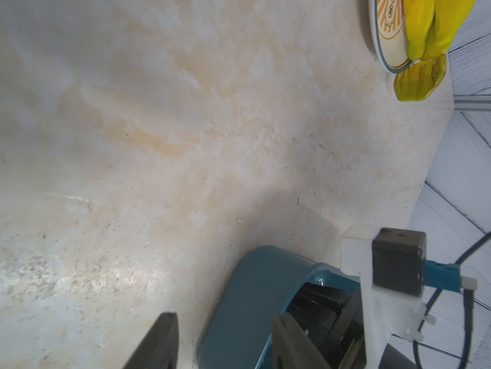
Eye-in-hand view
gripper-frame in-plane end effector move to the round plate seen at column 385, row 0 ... right 7.4in, up 5.4in
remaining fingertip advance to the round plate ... 10.0in
